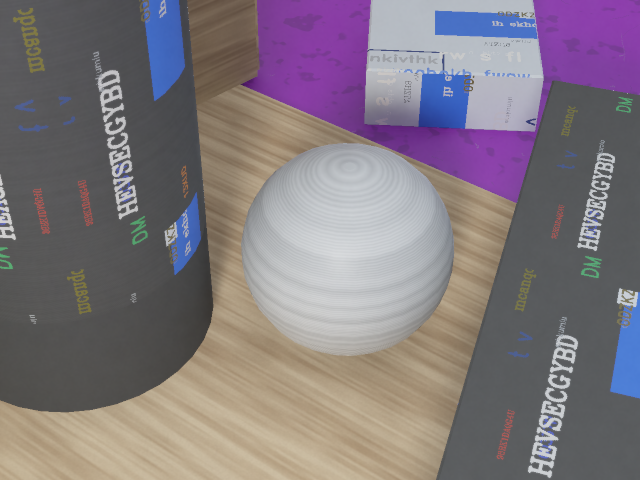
1. Given 90 cm, is the box seen at (453, 64) nearer the camera than that?
yes
2. Can you measure the box seen at (453, 64) to the surface at (211, 345)?
15.6 cm
3. How far off is the ball seen at (347, 249) from whoever took this picture?
32.1 cm
4. What depth would a depth sensor at the camera report for the surface at (145, 295)?
32.9 cm
5. How far does the camera sit from the surface at (211, 345)?
36.9 cm
6. I want to know how far the surface at (20, 73) is from the camera.
26.5 cm
7. The surface at (632, 217) vs the surface at (407, 13): is the first one nearer the camera?
yes
8. Need the farther of the surface at (300, 125) and the surface at (532, 156) from the camera.
the surface at (300, 125)
